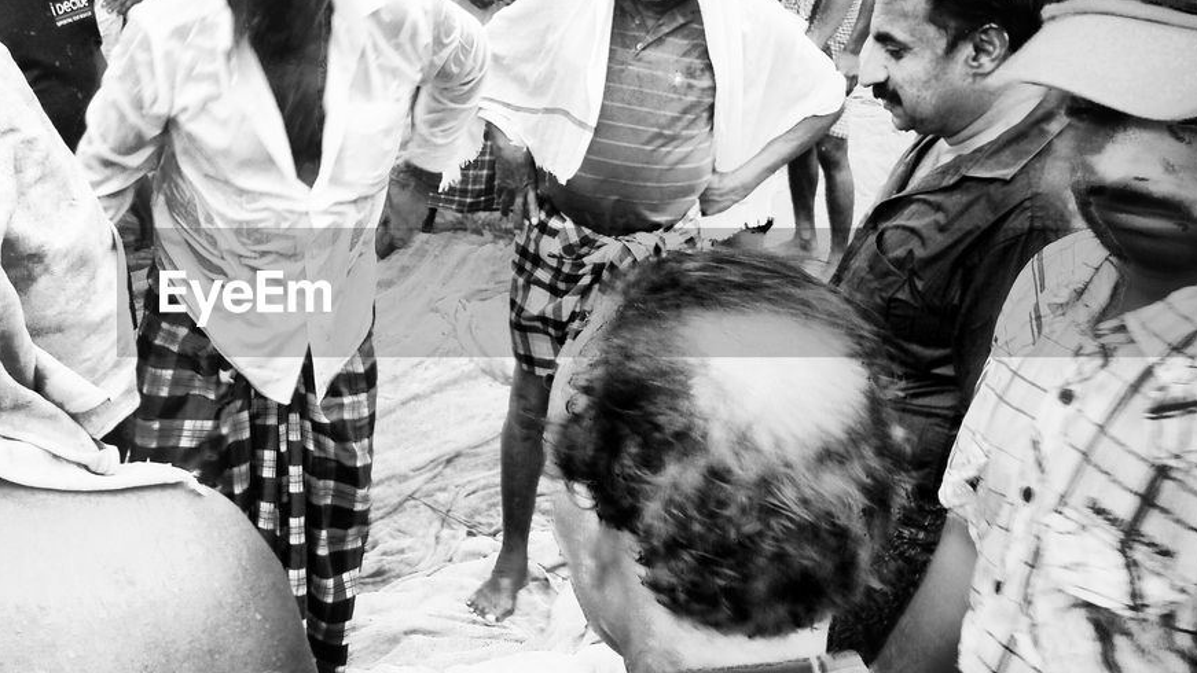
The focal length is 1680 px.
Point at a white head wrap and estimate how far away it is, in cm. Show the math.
Pixel: (582, 36)
Opposite edges: (494, 52), (825, 52)
Apparent size = 825 - 494 = 331 px
Real size ≈ 66.6 cm
Distance from the camera = focal length * real size / apparent size = 1680 * 66.6 / 331 = 338.0 cm
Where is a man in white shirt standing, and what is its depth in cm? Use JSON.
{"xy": [282, 220], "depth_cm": 295.3}
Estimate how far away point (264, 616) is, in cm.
185.0
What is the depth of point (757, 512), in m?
1.57
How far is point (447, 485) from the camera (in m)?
4.03
